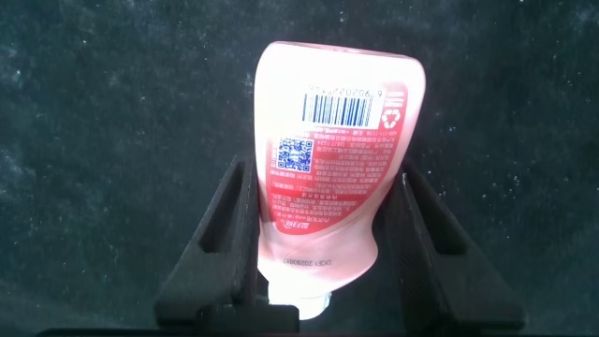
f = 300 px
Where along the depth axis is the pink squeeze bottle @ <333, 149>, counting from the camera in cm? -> 10.6 centimetres
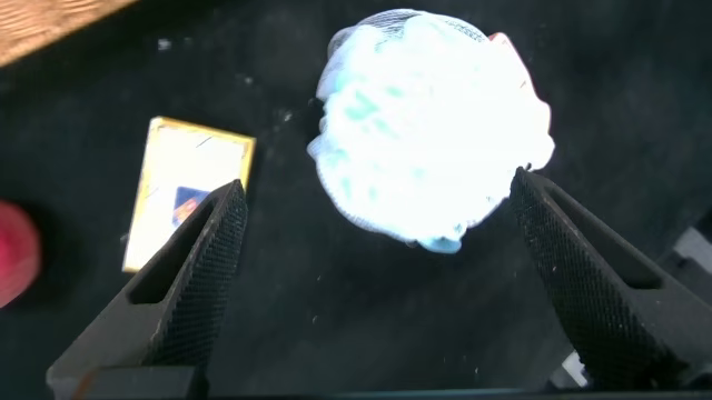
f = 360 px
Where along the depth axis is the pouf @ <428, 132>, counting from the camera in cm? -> 19.8 centimetres
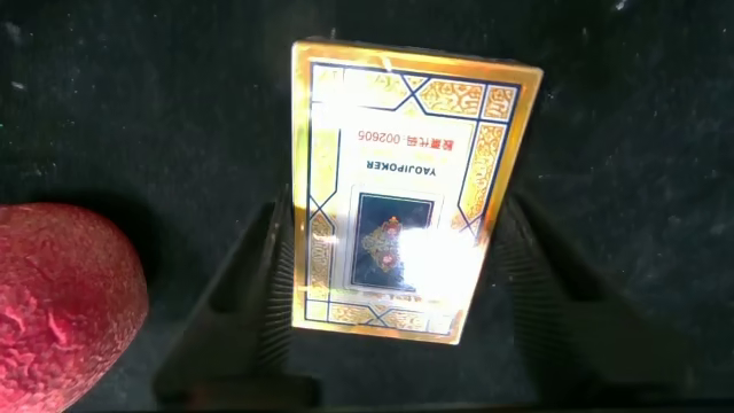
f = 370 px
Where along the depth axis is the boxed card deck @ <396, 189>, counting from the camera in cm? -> 10.7 centimetres
